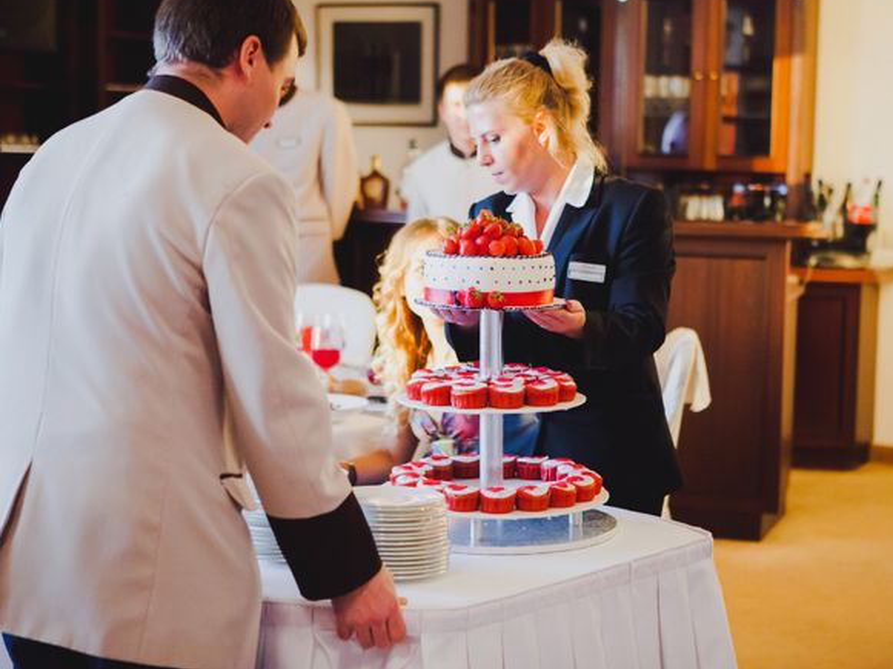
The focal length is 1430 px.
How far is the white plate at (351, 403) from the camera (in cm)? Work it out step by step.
Opposite edges: (328, 402), (369, 402)
True size ≈ 9.7 cm
Size in the image = 369 - 328 = 41 px
Depth = focal length × true size / size in the image = 1430 × 9.7 / 41 = 338.3 cm
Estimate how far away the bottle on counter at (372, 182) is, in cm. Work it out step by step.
Opposite edges: (376, 155), (373, 210)
True size ≈ 23.7 cm
Size in the image = √((376 - 373)² + (210 - 155)²) = 55 px
Depth = focal length × true size / size in the image = 1430 × 23.7 / 55 = 616.2 cm
